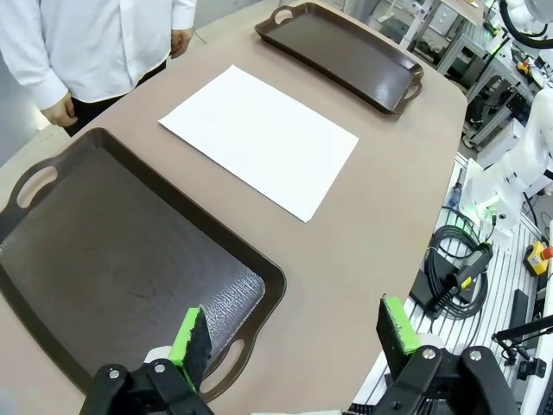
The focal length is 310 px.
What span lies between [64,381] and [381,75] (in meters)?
0.863

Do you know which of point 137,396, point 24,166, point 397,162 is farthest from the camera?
point 24,166

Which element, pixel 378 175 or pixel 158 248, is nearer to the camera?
pixel 158 248

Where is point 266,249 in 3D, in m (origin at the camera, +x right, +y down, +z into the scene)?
(-0.011, 0.054, 0.438)

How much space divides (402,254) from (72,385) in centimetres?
52.9

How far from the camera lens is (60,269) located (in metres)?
0.350

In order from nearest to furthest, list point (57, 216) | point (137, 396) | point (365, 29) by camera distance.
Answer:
point (137, 396), point (57, 216), point (365, 29)

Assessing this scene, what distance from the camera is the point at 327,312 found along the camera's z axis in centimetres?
41.6

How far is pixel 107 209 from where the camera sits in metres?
0.403

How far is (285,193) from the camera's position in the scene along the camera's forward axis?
0.485 m

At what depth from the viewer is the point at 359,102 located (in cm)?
62.7

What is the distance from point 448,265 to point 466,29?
186.5 centimetres

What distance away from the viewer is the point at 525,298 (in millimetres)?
679

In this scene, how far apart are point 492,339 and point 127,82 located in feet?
3.568

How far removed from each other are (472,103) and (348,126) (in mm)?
2077

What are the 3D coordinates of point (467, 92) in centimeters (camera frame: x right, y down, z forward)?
(141.7, -87.1, 188.3)

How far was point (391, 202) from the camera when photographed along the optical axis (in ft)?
1.727

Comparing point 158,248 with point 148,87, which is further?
point 148,87

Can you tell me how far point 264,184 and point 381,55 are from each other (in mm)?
545

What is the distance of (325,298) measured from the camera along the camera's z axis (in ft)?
1.394

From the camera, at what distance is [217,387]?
0.319 metres

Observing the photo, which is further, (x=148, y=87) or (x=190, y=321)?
(x=148, y=87)

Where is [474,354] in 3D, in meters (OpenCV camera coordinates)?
(0.067, 0.048, 0.082)
